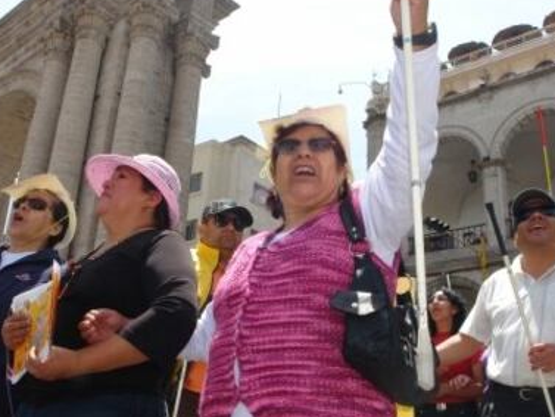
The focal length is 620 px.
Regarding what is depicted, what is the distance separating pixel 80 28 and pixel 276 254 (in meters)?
12.2

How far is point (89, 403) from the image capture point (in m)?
1.95

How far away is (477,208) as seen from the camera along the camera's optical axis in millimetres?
24091

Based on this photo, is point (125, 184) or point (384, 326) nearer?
point (384, 326)

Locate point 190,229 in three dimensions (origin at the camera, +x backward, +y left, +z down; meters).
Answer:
(-29.70, 4.20, 1.00)

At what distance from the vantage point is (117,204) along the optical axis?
247cm

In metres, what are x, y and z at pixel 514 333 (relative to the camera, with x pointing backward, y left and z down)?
(-3.01, -1.14, 0.60)

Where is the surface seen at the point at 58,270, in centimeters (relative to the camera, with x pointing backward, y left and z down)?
(-214, 77, 22)

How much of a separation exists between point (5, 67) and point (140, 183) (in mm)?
16375

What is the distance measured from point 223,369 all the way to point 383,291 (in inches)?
19.9

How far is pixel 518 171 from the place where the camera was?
23199 mm

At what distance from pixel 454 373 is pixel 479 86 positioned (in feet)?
63.2

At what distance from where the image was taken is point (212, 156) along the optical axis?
31.0 meters

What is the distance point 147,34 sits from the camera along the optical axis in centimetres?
1216

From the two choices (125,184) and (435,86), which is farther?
(125,184)

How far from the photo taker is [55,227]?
3234mm

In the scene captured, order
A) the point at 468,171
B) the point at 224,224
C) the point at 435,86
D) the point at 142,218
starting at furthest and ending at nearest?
the point at 468,171 → the point at 224,224 → the point at 142,218 → the point at 435,86

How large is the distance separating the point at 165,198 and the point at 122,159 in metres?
0.24

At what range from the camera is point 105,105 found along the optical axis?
12144mm

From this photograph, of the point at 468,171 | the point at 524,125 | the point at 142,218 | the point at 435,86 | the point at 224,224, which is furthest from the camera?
the point at 468,171

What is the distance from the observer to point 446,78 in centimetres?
2359

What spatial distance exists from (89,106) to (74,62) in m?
1.09

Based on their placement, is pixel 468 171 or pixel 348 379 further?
pixel 468 171
